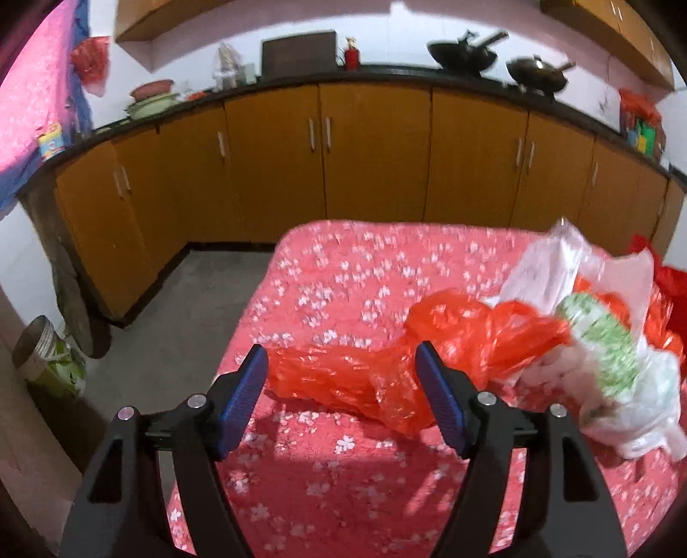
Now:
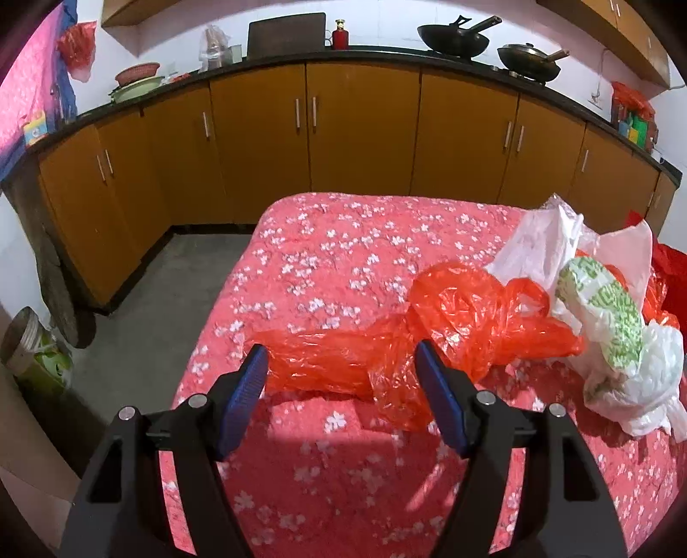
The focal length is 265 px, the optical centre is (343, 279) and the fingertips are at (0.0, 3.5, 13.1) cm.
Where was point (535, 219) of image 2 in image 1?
[537, 250]
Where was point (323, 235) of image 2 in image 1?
[337, 267]
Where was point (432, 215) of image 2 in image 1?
[442, 245]
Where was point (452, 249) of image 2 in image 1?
[460, 279]
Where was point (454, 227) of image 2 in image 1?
[462, 257]
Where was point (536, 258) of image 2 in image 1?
[537, 289]
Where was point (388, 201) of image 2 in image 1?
[400, 231]
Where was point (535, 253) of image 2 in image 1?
[536, 284]
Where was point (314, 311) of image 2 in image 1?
[328, 343]
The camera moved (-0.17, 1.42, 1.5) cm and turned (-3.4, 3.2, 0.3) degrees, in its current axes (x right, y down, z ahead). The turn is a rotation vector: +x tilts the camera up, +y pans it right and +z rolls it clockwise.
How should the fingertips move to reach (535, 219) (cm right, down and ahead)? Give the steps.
In image 1: (537, 250)
Lens distortion: significant, but it mostly cancels in the depth
Corrected for the turn = (537, 250) rotated by (3.4, -3.2, -0.3) degrees = (516, 234)
Shift in x = 516 - 535 = -19 px
Pixels from centre = 516 - 343 = 173 px
Depth = (focal length * move right - pixels from centre * move ahead) / shift = (265 * (-0.17) - 173 * 1.5) / (-19) = (-45.05 - 259.5) / (-19) = -304.55 / (-19) = 16.0 cm
Right of the camera: about 14.7 cm
Down from the camera: about -4.6 cm
From the fingertips = (right, down, depth) - fingertips = (14.7, -4.6, 16.0) - (0.0, 3.5, 13.1) = (14.7, -8.1, 2.9) cm
Would the fingertips close on that exact spot? no
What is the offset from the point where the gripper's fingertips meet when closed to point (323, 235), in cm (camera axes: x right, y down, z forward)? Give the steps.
In image 1: (337, 267)
Lens distortion: too large to triangulate
Depth: about 25.3 cm
Right of the camera = (x - centre x) * depth / focal length = (323 - 343) * 25.3 / 265 = -1.9 cm
Down from the camera = (y - centre y) * depth / focal length = (235 - 279) * 25.3 / 265 = -4.2 cm
From the fingertips = (right, down, depth) - fingertips = (-1.9, -4.2, 25.3) - (0.0, 3.5, 13.1) = (-1.9, -7.7, 12.2) cm
Would the fingertips close on that exact spot? no
